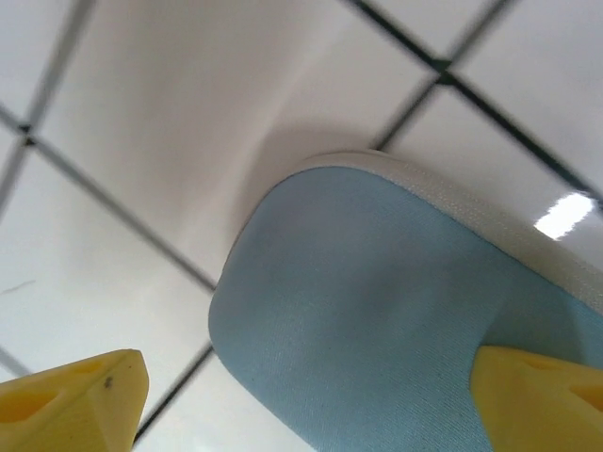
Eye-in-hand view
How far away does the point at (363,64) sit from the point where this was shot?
about 10 centimetres
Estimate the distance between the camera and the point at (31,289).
about 15 centimetres
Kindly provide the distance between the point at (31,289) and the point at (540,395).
about 18 centimetres
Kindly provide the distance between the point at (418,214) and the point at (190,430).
about 13 centimetres
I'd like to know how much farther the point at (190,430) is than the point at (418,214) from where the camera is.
about 6 centimetres
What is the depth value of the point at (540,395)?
about 7 centimetres
